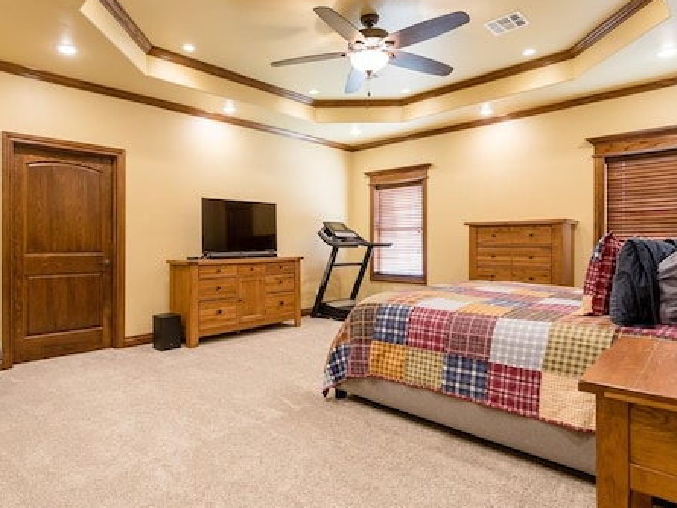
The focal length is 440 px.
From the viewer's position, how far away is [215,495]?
6.29ft

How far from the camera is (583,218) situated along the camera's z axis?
506cm

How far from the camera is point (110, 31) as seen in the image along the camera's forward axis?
331 centimetres

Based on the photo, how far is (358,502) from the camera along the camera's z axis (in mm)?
1910

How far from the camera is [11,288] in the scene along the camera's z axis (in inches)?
147

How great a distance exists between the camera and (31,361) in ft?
12.7

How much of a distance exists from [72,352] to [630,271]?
453cm

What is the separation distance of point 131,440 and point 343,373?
1.35 metres

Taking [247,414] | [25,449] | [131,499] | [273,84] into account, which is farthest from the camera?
[273,84]

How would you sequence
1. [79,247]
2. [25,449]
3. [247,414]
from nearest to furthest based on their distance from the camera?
[25,449] < [247,414] < [79,247]

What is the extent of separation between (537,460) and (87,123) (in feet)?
15.1

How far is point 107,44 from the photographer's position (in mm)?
3372

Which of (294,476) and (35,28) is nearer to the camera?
(294,476)

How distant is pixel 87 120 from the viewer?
4188 mm

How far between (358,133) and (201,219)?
8.70 ft

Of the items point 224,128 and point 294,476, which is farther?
point 224,128

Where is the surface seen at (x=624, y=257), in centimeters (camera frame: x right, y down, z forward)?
(137, 2, 227)

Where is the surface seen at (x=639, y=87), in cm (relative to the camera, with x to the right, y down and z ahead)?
(300, -168, 468)

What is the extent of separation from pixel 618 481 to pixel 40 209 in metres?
4.56

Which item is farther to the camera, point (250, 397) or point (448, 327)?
point (250, 397)

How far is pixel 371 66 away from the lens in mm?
3574

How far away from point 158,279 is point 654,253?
14.3 feet

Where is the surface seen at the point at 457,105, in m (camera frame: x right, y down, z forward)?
(1.38, -1.75, 5.31)
